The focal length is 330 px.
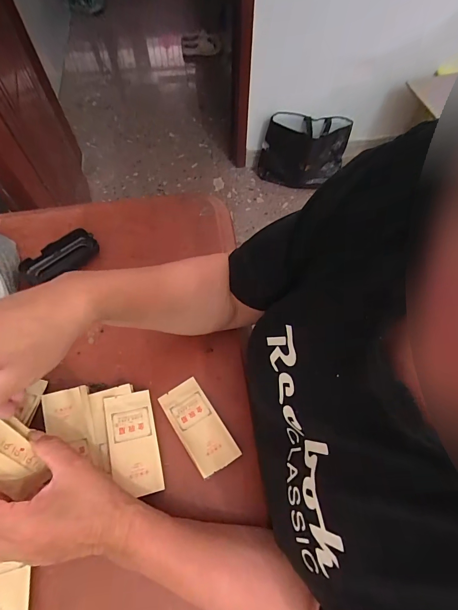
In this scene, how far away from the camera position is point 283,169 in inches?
55.93

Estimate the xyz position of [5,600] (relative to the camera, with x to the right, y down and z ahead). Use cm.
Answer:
(-20.4, 27.0, 30.1)

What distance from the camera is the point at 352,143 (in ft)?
4.810

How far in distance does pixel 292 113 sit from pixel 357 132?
1.016 ft

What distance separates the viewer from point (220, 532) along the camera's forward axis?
313 millimetres

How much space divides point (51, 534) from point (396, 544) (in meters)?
0.255

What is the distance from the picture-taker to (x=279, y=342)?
295 mm

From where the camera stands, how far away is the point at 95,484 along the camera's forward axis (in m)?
0.293

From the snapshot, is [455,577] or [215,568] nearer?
[455,577]

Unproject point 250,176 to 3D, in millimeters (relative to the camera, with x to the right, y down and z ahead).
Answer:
(102, -615, 1582)

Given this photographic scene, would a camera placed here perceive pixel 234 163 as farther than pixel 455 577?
Yes

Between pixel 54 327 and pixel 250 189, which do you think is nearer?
pixel 54 327

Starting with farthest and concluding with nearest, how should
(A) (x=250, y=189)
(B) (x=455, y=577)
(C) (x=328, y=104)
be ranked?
(A) (x=250, y=189)
(C) (x=328, y=104)
(B) (x=455, y=577)

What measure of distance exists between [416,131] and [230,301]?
0.770 ft

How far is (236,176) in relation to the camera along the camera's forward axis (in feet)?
5.219

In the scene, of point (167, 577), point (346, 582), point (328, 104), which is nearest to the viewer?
point (346, 582)

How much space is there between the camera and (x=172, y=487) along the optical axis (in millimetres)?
364

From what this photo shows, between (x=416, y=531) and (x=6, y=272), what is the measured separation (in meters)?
0.511

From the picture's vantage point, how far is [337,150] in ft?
4.560

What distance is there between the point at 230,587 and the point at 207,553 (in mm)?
32

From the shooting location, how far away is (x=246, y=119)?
1593mm

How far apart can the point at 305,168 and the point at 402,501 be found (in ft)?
4.676

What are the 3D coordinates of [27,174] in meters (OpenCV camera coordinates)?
(-0.444, -0.287, 0.727)
